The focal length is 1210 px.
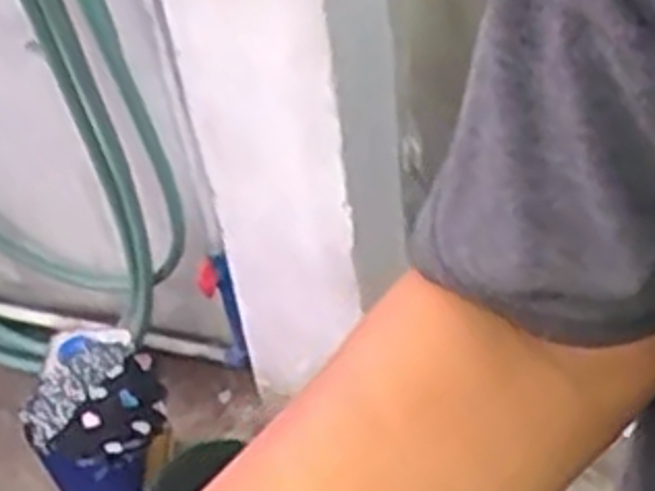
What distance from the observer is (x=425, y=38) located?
1.165 m

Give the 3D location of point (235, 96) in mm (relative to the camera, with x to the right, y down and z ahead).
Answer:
(-93, -152, 1269)

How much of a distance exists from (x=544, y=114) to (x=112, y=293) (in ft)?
4.811

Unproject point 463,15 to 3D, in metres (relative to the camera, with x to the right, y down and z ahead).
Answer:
(0.130, -0.219, 1.161)

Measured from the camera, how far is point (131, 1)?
131.8 cm

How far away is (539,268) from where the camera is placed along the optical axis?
0.371m

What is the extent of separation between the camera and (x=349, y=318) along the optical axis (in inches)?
59.44

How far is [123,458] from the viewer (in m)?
1.462

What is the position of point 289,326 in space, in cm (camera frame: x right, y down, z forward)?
(-4.6, 10.0, 150.4)

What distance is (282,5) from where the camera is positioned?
1183 millimetres

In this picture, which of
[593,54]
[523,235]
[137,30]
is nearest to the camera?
[593,54]

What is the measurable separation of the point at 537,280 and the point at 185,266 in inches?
51.43

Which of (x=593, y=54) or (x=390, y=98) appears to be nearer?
(x=593, y=54)

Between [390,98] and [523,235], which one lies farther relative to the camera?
[390,98]

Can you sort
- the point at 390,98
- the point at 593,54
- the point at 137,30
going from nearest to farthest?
the point at 593,54
the point at 390,98
the point at 137,30

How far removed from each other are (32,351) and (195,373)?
1.011 feet

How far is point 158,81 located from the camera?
1.435m

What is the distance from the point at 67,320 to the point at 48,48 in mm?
639

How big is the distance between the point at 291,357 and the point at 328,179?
26.1 cm

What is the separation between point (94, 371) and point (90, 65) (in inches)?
14.48

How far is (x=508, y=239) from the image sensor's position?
37.4 centimetres

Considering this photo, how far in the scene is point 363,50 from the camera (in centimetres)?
110.8

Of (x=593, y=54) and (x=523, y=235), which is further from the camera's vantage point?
(x=523, y=235)
